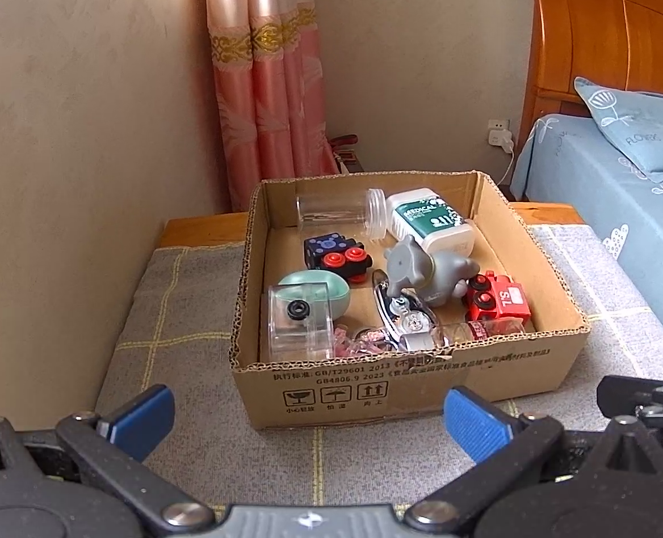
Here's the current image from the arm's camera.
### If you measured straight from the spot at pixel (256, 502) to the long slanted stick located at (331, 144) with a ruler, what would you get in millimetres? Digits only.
Not visible.

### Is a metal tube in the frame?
No.

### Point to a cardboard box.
(406, 385)

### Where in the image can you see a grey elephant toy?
(428, 269)

